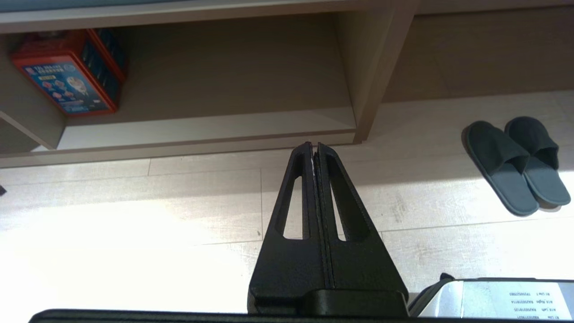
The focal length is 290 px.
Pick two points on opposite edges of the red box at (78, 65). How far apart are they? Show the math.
Actual size ~ 17.2 cm
Edges: (48, 97), (96, 47)
Apparent size = sqrt((96 - 48)**2 + (97 - 47)**2) = 69 px
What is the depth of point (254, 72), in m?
0.851
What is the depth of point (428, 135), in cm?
83.0
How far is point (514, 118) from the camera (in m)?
0.834
